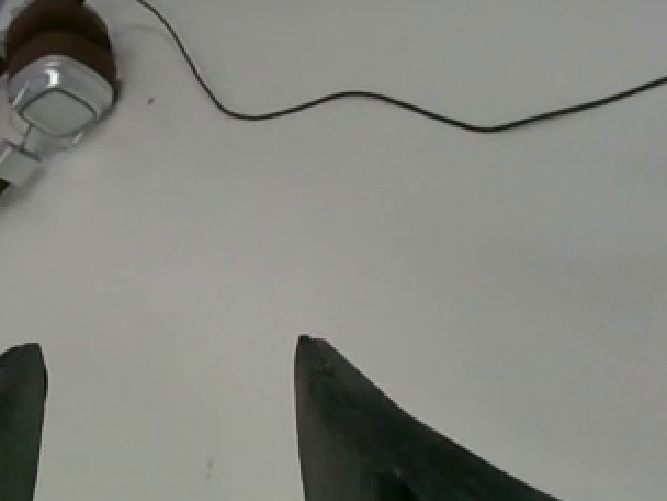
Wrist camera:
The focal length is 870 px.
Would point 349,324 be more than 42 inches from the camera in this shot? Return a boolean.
false
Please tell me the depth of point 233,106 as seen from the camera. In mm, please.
572 millimetres.
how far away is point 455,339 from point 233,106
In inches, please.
9.3 inches or so.
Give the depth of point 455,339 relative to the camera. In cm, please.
Maybe 42.6 centimetres.
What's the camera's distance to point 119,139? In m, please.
About 0.616 metres from the camera.
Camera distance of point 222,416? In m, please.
I'd say 0.468 metres.
